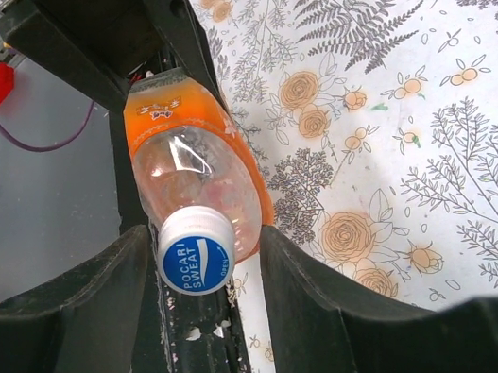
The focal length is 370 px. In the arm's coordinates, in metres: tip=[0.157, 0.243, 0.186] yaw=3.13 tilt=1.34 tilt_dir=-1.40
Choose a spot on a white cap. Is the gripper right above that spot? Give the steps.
White cap: at (195, 254)
Spot straight below the gripper: (203, 233)
Offset right in the image ≈ 0.003 m
Offset up in the image ≈ -0.011 m
Image right, in the arm's axes = (cos(yaw), sin(yaw)) = (cos(3.13), sin(3.13)) = (-1.000, 0.012)
Image up, in the arm's axes = (-sin(yaw), cos(yaw)) = (-0.012, -1.000)
Move = offset right × image right + offset up × image up = 0.003 × (-1.000, 0.012) + (-0.011) × (-0.012, -1.000) = (-0.003, 0.011) m
Goal = tip + move = (0.157, 0.243) + (-0.003, 0.011) = (0.154, 0.254) m
Distance to move = √((-0.003)² + 0.011²) = 0.011 m
Lined up (within 0.02 m)? 0.011 < 0.02, so yes
